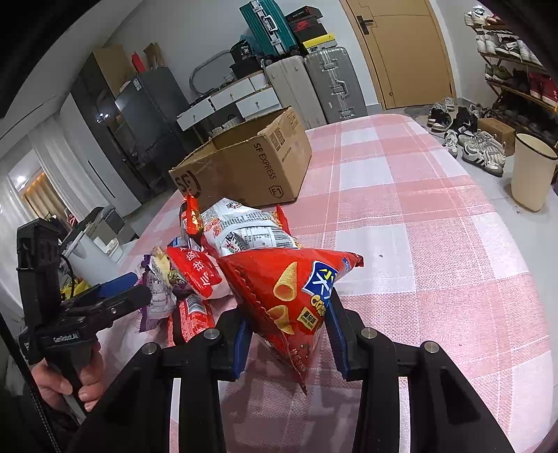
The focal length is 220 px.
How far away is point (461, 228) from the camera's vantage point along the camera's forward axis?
0.187m

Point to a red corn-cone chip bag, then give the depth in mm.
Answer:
[289, 289], 90 mm

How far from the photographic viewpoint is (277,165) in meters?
0.295

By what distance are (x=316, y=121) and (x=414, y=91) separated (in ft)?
4.717

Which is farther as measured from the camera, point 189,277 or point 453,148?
point 453,148

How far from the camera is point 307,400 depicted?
13.6 centimetres

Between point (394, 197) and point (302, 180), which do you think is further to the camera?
point (302, 180)

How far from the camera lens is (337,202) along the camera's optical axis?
304 mm

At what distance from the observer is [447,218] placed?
205 mm

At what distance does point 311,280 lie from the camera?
9.5cm

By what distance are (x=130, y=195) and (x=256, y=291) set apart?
365.4cm

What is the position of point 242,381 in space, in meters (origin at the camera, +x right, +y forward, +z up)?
(-0.041, 0.165, -0.130)

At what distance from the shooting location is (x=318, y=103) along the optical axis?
1.712 metres

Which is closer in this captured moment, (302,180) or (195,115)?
(302,180)

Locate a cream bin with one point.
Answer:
(529, 170)

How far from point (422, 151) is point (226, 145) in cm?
44.0

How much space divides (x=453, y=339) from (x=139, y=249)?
2.226ft

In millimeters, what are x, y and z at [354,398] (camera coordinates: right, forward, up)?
(52, 124, -119)

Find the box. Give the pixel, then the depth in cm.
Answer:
(251,167), 30.3 cm

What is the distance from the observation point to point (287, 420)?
5.00 inches
